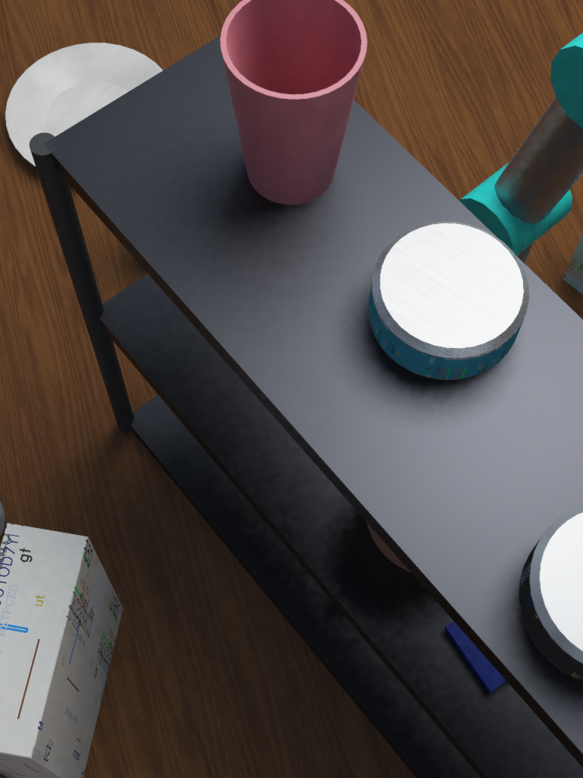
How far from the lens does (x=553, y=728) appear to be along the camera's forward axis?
55.9cm

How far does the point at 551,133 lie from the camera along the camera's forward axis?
2.766 feet

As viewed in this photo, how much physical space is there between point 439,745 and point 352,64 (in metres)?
0.585

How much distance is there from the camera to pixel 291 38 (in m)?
0.628

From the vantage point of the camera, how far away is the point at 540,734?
0.750m

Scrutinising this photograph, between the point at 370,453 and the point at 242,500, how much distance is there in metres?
0.441

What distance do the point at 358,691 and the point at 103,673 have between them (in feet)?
0.709

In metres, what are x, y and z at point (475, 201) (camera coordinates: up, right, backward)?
(0.158, 0.155, -0.962)

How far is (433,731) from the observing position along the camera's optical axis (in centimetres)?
95.2

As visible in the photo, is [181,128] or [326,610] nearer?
[181,128]

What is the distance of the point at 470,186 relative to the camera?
1.203 meters

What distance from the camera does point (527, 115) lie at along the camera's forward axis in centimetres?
124.3

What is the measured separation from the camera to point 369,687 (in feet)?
3.170

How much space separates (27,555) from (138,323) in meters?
0.194

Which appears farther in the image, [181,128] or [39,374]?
[39,374]

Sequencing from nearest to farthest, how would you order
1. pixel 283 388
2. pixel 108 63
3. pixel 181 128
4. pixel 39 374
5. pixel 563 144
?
pixel 283 388 < pixel 181 128 < pixel 563 144 < pixel 39 374 < pixel 108 63

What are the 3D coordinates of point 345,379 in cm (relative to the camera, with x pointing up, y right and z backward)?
(0.5, 2.9, -62.6)
